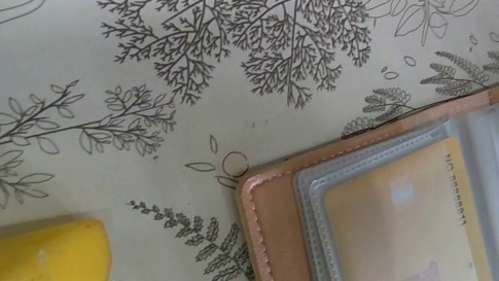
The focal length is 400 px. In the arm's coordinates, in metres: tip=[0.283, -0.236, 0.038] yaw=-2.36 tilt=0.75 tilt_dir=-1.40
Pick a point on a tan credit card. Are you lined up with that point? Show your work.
Tan credit card: pixel (403, 223)
Going straight down, the gripper lands at: (268, 218)
Error right in the image: about 0.046 m
Error up in the image: about -0.005 m
Image right, in the arm's axes = (cos(yaw), sin(yaw)) = (cos(-2.36), sin(-2.36)) = (-0.710, -0.704)
Image up, in the arm's axes = (-sin(yaw), cos(yaw)) = (0.704, -0.710)
Move = error right * image right + error up * image up = 0.046 * (-0.710, -0.704) + (-0.005) * (0.704, -0.710) = (-0.036, -0.029) m
Target = tip + move = (0.283, -0.236) + (-0.036, -0.029) = (0.247, -0.265) m
Length of the move = sqrt((-0.036)^2 + (-0.029)^2) = 0.046 m
Lined up (within 0.02 m)? 0.046 >= 0.02, so no
